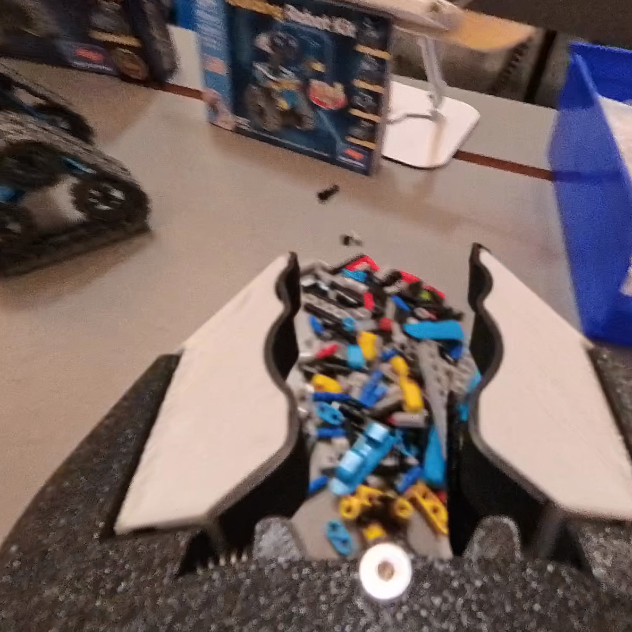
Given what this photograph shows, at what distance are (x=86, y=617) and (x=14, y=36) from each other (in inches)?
24.64

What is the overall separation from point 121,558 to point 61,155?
0.29 meters

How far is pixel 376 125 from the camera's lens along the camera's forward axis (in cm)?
36.4

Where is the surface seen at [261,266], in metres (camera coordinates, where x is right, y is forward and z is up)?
(-0.034, 0.320, 0.038)

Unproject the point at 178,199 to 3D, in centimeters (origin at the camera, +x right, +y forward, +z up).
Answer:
(-10.4, 37.0, 9.7)

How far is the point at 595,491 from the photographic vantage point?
0.192 feet

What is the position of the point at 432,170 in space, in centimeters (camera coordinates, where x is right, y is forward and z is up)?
(11.8, 39.7, 14.3)

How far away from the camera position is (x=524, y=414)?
71mm

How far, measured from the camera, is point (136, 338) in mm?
282

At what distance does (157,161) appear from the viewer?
0.41 metres

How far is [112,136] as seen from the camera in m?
0.43

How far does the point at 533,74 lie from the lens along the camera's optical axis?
1603 millimetres

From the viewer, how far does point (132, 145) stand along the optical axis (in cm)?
42.2

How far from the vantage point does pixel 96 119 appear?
452 mm
